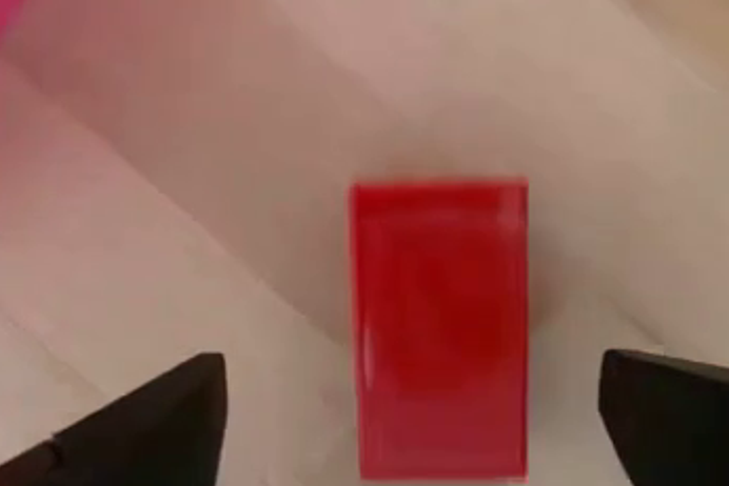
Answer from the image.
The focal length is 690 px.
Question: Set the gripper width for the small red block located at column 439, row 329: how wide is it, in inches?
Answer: The real-world width of the small red block located at column 439, row 329 is close to 1.3 inches.

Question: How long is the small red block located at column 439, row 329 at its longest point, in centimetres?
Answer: The actual length of the small red block located at column 439, row 329 is close to 6.0 centimetres.

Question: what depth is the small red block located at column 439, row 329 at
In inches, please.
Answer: Measured from the camera, the small red block located at column 439, row 329 is 5.3 inches away.

